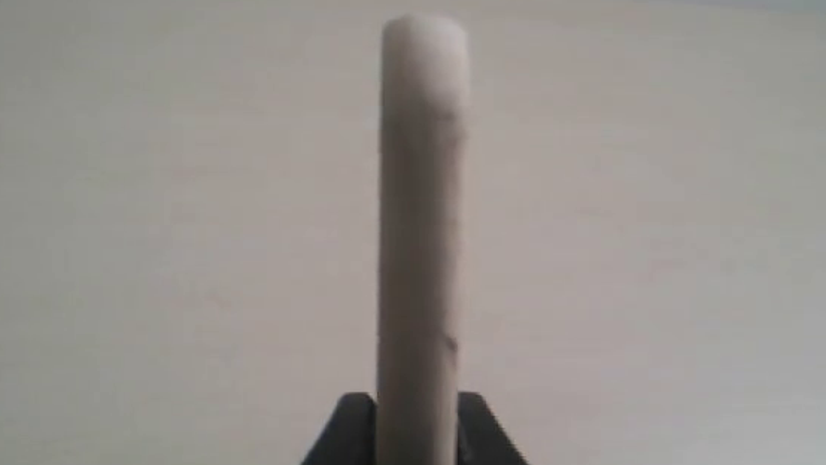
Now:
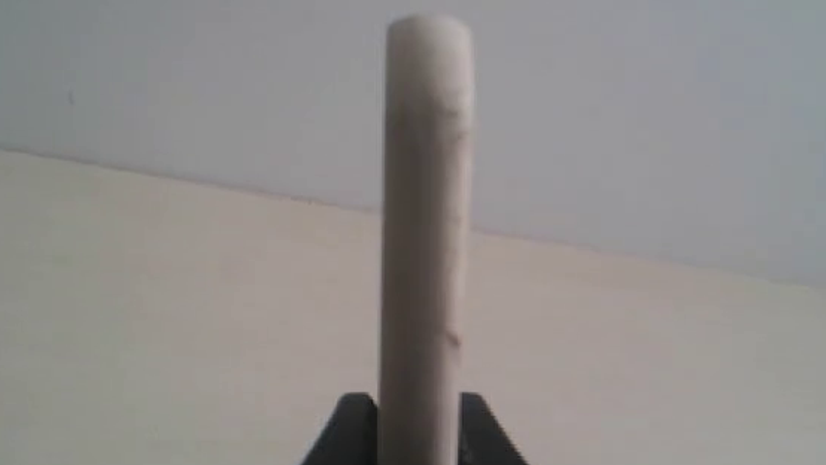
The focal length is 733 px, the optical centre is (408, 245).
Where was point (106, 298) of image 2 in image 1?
[23, 61]
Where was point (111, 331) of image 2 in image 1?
[34, 90]
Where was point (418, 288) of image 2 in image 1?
moved
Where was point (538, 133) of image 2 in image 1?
out of view
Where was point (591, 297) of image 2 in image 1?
[557, 29]
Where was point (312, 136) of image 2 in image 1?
out of view
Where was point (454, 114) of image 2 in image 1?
moved
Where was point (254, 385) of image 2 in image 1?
[203, 128]
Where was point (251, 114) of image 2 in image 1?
out of view
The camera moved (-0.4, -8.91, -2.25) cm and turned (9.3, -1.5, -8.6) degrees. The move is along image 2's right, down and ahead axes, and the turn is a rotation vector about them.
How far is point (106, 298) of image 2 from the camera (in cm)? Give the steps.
Match in image 1: (23, 61)
Lens distortion: small
Corrected for the turn = (23, 61) rotated by (-9.3, 1.5, 8.6) degrees = (81, 134)
Disparity in y = 134 - 298 = -164 px
Pixels from centre = 134 - 245 = -111 px
Depth = (focal length * move down - pixels from centre * move ahead) / disparity = (733 * (-8.91) - (-111) * (-2.25)) / (-164) = (-6531.03 - 249.75) / (-164) = -6780.78 / (-164) = 41.3 cm
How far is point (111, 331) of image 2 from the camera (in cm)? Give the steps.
Match in image 1: (34, 90)
Lens distortion: small
Corrected for the turn = (34, 90) rotated by (-9.3, 1.5, 8.6) degrees = (85, 162)
Disparity in y = 162 - 331 = -169 px
Pixels from centre = 162 - 245 = -83 px
Depth = (focal length * move down - pixels from centre * move ahead) / disparity = (733 * (-8.91) - (-83) * (-2.25)) / (-169) = (-6531.03 - 186.75) / (-169) = -6717.78 / (-169) = 39.8 cm
